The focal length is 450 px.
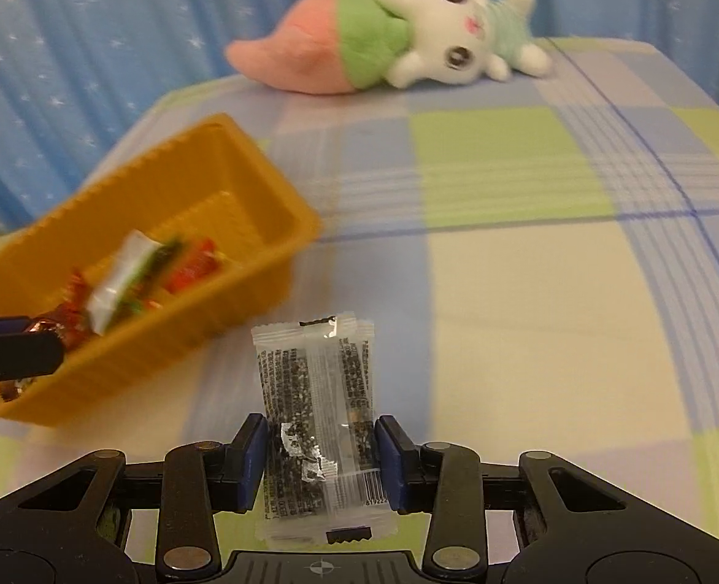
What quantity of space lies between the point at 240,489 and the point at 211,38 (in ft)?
2.550

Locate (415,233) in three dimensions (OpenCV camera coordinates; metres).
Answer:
(0.040, -0.042, 0.330)

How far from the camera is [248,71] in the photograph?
0.541 metres

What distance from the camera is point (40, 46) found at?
62.3cm

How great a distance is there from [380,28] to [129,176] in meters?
0.297

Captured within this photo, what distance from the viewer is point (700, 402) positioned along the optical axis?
0.661 feet

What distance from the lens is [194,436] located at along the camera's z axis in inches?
9.97

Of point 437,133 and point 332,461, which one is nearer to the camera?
point 332,461

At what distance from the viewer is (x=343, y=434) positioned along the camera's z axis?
13.4 cm

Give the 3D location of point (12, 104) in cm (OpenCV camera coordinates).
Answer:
(-78.5, -45.2, 76.9)

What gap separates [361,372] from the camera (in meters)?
0.147

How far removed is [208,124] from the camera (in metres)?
0.373

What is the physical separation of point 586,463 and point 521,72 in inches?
17.84

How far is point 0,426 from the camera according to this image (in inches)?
11.10

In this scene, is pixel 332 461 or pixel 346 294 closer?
pixel 332 461

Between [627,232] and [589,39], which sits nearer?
[627,232]

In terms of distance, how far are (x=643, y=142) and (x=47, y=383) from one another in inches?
20.08

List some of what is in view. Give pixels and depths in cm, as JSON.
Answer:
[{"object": "checked bedsheet", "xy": [537, 272], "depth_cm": 28.5}, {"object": "plush toy", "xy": [384, 36], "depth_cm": 43.6}]
